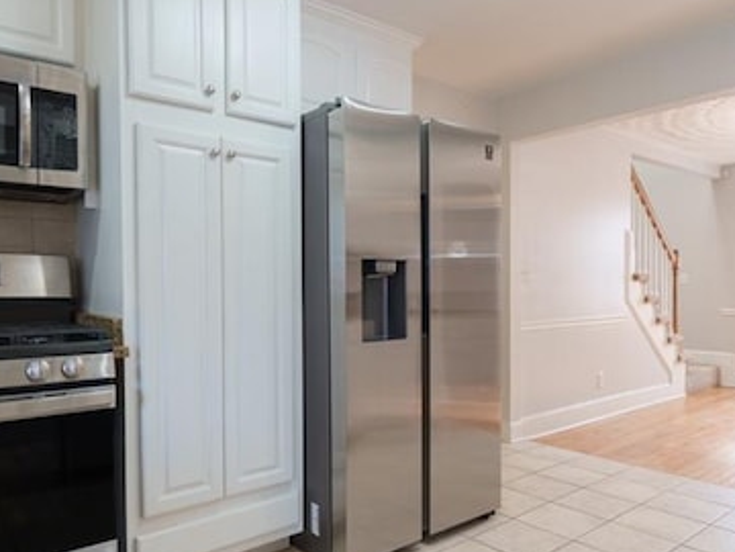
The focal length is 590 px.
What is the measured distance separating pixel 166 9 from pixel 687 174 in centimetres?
644

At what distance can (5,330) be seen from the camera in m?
1.83

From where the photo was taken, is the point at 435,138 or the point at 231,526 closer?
the point at 231,526

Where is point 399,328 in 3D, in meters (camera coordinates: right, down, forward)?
(0.14, 0.23, 2.55)

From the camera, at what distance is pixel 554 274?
15.2 feet

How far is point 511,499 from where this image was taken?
3139 mm

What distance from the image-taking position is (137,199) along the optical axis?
2039 millimetres

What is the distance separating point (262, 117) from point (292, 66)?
281mm

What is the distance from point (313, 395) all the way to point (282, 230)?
0.70 m

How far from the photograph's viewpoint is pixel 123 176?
6.61ft

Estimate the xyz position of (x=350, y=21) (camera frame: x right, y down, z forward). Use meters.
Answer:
(-0.09, -1.29, 3.06)

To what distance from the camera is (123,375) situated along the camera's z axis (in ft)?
6.65

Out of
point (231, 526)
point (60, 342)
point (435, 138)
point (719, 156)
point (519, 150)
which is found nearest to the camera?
point (60, 342)

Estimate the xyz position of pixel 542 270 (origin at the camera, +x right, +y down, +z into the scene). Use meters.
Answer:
(1.33, -0.03, 4.54)

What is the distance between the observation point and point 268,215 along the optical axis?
2372 millimetres

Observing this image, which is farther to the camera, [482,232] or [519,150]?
[519,150]

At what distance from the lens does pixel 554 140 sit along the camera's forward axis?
4.69 metres

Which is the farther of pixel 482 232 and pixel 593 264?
pixel 593 264

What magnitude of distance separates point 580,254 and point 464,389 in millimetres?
2594

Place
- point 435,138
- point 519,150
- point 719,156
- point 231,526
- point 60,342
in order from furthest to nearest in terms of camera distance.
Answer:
1. point 719,156
2. point 519,150
3. point 435,138
4. point 231,526
5. point 60,342

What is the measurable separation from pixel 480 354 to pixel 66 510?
184 cm

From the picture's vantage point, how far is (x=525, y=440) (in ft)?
14.0

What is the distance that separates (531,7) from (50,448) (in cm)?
288
